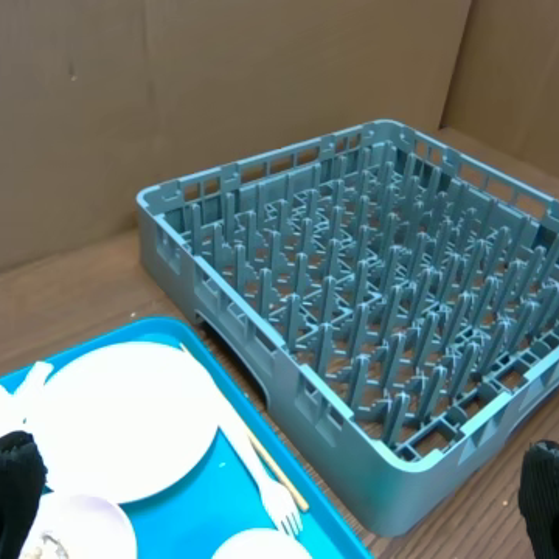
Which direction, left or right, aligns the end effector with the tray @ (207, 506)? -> left
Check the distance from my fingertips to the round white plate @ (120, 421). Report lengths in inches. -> around 17.6 inches
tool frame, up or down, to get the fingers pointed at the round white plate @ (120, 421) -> down
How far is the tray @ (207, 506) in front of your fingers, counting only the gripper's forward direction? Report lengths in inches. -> around 9.6 inches
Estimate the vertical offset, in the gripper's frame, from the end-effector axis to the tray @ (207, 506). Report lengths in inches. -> down: 12.1 inches
